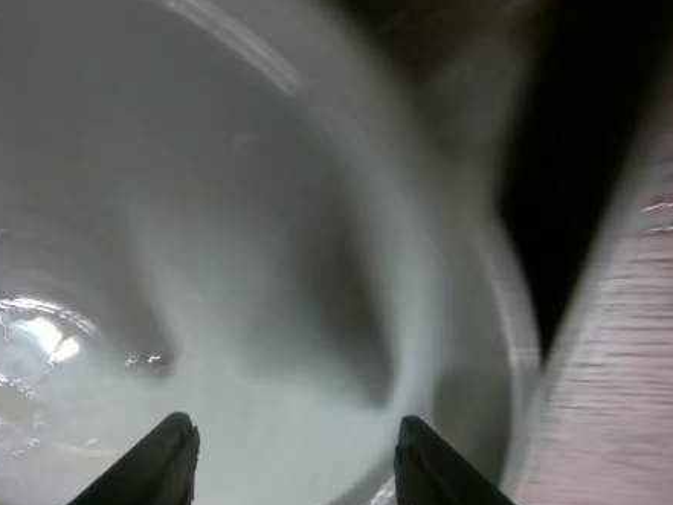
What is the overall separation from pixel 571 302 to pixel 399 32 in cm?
5.8

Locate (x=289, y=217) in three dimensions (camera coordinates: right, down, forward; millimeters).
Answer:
(-9, -7, 94)

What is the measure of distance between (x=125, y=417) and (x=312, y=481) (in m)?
0.05

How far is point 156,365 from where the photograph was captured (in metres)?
0.12

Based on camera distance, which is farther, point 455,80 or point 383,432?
point 383,432

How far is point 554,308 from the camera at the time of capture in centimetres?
9.8

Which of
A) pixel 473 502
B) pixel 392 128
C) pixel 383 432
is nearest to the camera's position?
pixel 473 502

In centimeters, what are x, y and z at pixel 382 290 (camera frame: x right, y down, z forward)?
(0.9, 0.8, 10.1)

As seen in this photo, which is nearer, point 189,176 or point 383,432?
point 189,176

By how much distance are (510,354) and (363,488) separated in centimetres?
5.4

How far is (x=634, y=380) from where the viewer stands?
0.10 meters

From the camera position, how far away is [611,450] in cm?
11.4

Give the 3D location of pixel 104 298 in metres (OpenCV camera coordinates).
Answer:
(-0.053, 0.010, 0.108)

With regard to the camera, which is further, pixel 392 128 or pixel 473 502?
pixel 392 128

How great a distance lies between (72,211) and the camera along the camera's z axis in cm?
9.8

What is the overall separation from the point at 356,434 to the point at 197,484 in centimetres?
4.9

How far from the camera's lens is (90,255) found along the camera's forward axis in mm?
103

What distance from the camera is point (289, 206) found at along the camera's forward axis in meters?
0.09

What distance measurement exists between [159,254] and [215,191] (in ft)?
0.07

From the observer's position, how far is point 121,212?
0.318 feet

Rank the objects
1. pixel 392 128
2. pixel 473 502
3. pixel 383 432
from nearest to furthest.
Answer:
pixel 473 502 < pixel 392 128 < pixel 383 432

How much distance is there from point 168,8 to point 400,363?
0.08 m

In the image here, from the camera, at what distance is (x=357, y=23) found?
0.08 m
